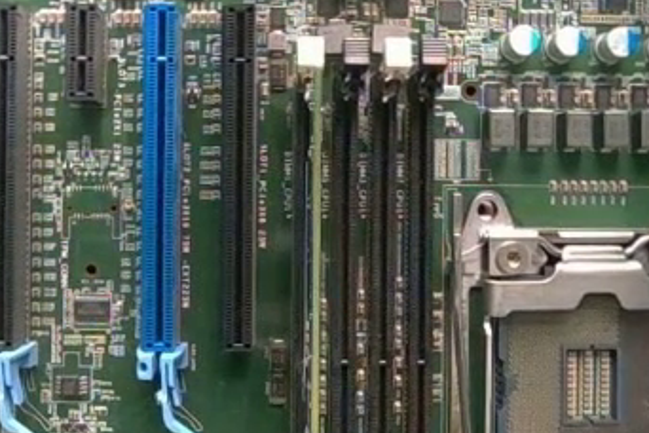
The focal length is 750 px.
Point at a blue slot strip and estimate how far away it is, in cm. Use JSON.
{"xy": [162, 357], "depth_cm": 19.3}
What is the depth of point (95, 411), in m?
0.203
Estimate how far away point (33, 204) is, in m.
0.204
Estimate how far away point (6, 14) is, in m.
0.198
